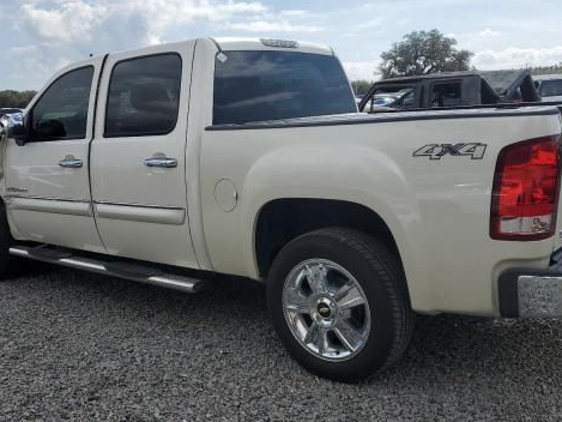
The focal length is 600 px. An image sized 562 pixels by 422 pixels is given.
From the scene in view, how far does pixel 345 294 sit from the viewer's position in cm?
311

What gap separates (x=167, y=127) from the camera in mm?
3820

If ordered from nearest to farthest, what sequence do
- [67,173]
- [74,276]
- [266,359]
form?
[266,359] → [67,173] → [74,276]

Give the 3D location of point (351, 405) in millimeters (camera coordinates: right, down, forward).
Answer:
(357, 983, 2998)

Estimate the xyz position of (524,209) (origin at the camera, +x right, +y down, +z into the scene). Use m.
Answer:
(1.03, -0.01, 2.56)

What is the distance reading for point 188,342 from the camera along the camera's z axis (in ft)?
12.7

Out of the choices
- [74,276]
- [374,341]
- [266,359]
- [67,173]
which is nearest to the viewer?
[374,341]

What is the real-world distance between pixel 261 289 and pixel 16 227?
221cm

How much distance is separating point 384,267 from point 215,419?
1115mm

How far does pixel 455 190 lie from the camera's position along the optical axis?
2.65 m

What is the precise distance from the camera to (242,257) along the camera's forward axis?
353 cm

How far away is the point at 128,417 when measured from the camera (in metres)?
2.94

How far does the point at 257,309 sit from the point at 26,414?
1815 millimetres

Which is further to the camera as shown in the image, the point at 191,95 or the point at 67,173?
the point at 67,173

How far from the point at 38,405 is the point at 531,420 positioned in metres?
2.46

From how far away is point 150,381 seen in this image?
332 centimetres

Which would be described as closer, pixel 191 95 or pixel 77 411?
pixel 77 411

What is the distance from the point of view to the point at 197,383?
3293 millimetres

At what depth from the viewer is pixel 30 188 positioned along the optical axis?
4866mm

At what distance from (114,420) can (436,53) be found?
63.6 metres

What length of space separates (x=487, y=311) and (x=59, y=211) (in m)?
3.28

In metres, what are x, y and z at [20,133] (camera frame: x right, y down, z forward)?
(-2.09, -0.62, 4.81)

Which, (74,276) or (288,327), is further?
(74,276)
